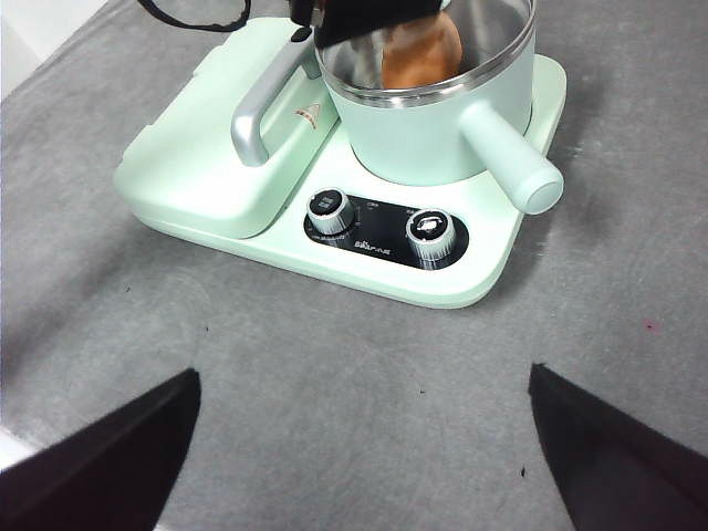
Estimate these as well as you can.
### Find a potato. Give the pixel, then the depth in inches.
[420, 50], 14 inches

